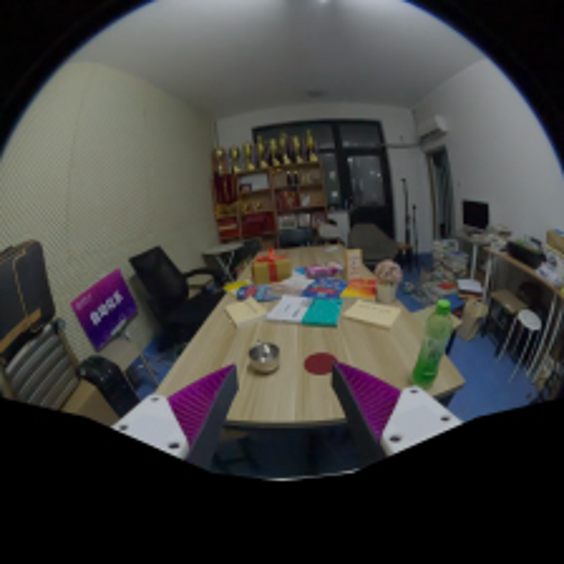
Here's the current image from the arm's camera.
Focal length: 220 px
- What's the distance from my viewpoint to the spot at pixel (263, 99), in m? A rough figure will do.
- Depth: 2.62m.
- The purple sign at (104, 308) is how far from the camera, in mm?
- I'd estimate 1217mm.
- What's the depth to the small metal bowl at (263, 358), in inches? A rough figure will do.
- Looks like 23in.
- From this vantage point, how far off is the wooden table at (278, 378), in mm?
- Roughly 520mm from the viewpoint.
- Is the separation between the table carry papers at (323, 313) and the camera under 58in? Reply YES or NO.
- YES
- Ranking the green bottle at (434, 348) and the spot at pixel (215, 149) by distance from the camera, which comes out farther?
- It would be the spot at pixel (215, 149).
